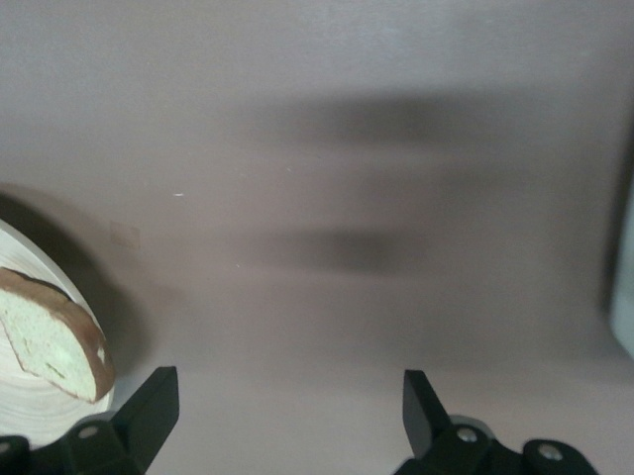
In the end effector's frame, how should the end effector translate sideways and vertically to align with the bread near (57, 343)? left by 219 millimetres, then down by 53 millimetres
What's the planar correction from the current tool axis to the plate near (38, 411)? left by 306 millimetres, then down by 166 millimetres
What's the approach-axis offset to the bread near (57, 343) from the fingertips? 170 millimetres
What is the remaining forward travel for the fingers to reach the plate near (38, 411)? 253 millimetres
